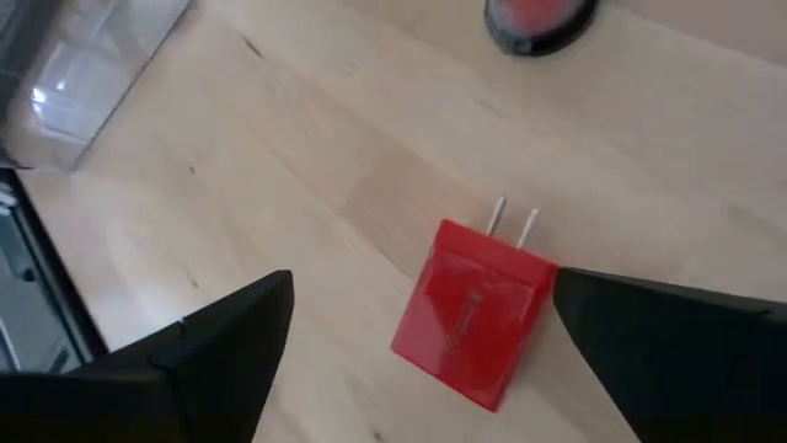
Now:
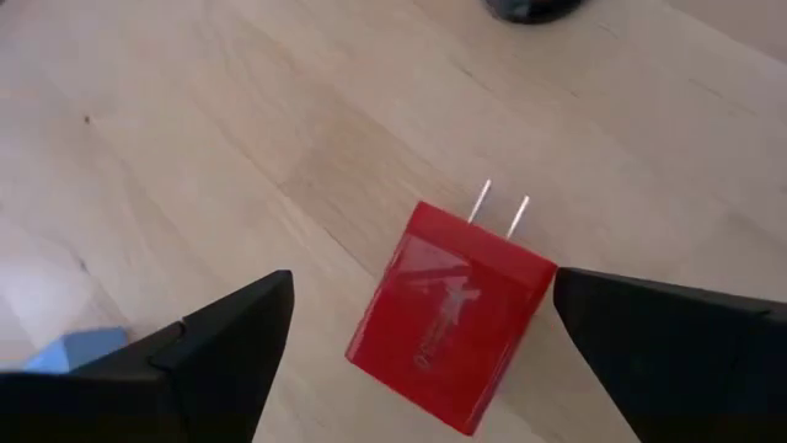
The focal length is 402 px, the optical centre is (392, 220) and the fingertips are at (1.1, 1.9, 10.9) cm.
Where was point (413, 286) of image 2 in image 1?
[441, 290]
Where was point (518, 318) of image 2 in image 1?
[527, 314]
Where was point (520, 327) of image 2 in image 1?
[529, 322]
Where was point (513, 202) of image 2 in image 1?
[528, 213]
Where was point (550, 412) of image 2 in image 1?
[572, 397]
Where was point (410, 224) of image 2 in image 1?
[436, 239]
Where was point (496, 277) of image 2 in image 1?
[507, 280]
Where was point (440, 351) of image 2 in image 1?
[465, 342]
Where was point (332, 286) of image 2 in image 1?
[384, 293]
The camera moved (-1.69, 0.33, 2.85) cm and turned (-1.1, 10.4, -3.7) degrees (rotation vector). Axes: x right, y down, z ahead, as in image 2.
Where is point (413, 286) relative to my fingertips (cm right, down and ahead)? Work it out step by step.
Same point in image 1: (441, 290)
Lens distortion: small
Corrected for the turn = (441, 290) rotated by (1.1, -10.4, 3.7) degrees = (363, 282)
Parallax in x = 363 - 413 = -50 px
Pixels from centre = 363 - 392 = -29 px
Depth = (focal length * move right - pixels from centre * move ahead) / parallax = (402 * (-1.69) - (-29) * 2.85) / (-50) = (-679.38 - (-82.65)) / (-50) = -596.73 / (-50) = 11.9 cm
Right of the camera = (x - centre x) * depth / focal length = (413 - 392) * 11.9 / 402 = 0.6 cm
Down from the camera = (y - centre y) * depth / focal length = (286 - 220) * 11.9 / 402 = 2.0 cm
Offset = (right, down, depth) - fingertips = (0.6, 2.0, 11.9) - (1.1, 1.9, 10.9) = (-0.5, 0.1, 1.0) cm
Between the fingers? maybe
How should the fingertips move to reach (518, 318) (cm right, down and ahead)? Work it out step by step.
Same point in image 1: (527, 314)
Lens distortion: small
Corrected for the turn = (527, 314) rotated by (1.1, -10.4, 3.7) degrees = (444, 308)
Parallax in x = 444 - 518 = -74 px
Pixels from centre = 444 - 392 = 52 px
Depth = (focal length * move right - pixels from centre * move ahead) / parallax = (402 * (-1.69) - 52 * 2.85) / (-74) = (-679.38 - 148.2) / (-74) = -827.58 / (-74) = 11.2 cm
Right of the camera = (x - centre x) * depth / focal length = (518 - 392) * 11.2 / 402 = 3.5 cm
Down from the camera = (y - centre y) * depth / focal length = (318 - 220) * 11.2 / 402 = 2.7 cm
Offset = (right, down, depth) - fingertips = (3.5, 2.7, 11.2) - (1.1, 1.9, 10.9) = (2.4, 0.8, 0.3) cm
Between the fingers? maybe
